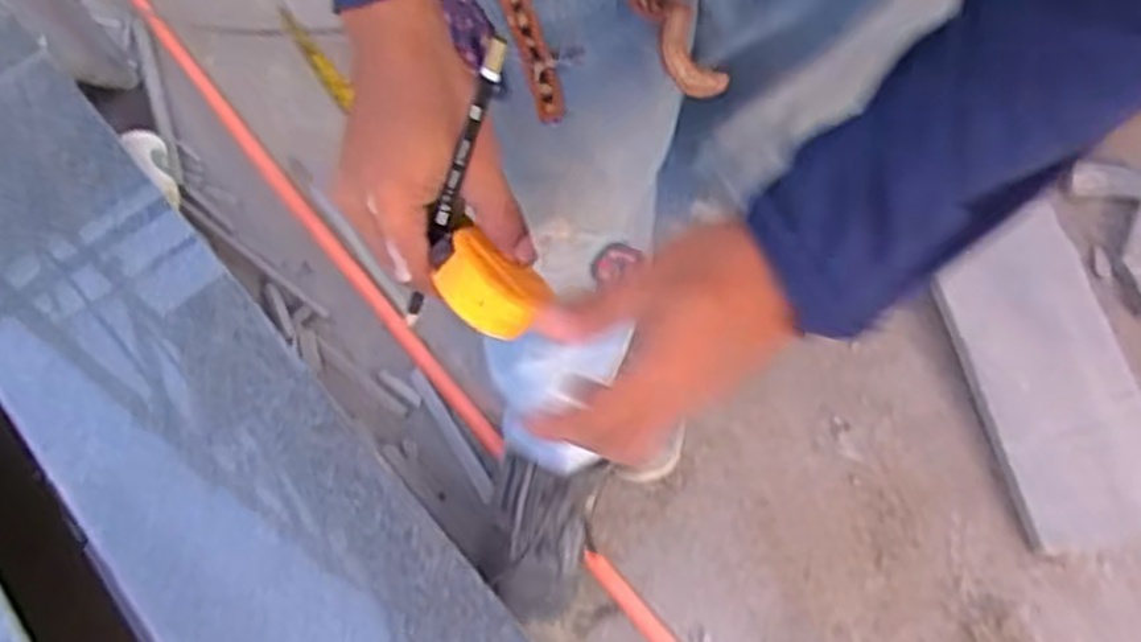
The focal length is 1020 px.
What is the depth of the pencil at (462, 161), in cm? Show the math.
Edge pixels: (499, 35), (411, 325)
Actual size across the line of sight ≈ 14.3 cm
Apparent size = sqrt((499 - 411)^2 + (325 - 35)^2) = 303 px
Depth = focal length * actual size / apparent size = 1020 * 14.3 / 303 = 48.1 cm
